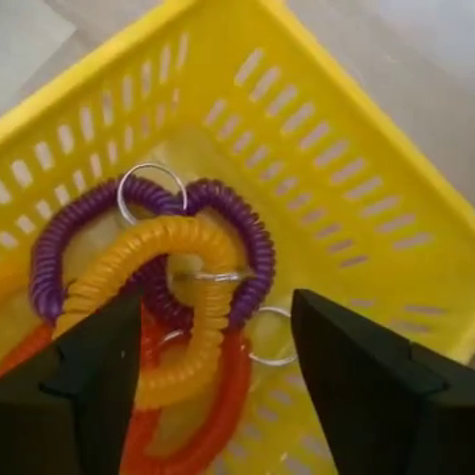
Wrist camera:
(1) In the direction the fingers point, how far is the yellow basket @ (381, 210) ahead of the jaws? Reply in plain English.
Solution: The forward offset of the yellow basket @ (381, 210) from the gripper's fingertips along the tool axis is 2.5 cm.
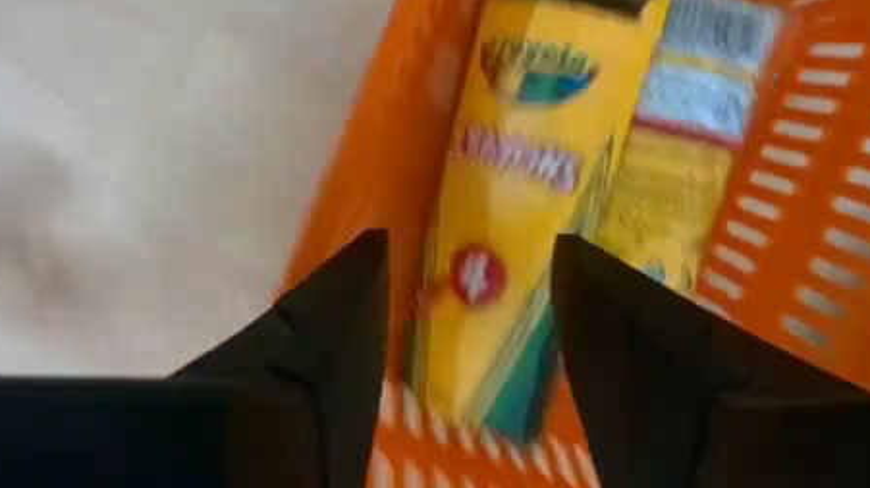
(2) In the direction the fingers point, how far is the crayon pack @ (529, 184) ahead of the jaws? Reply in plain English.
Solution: The forward offset of the crayon pack @ (529, 184) from the gripper's fingertips along the tool axis is 4.1 cm.
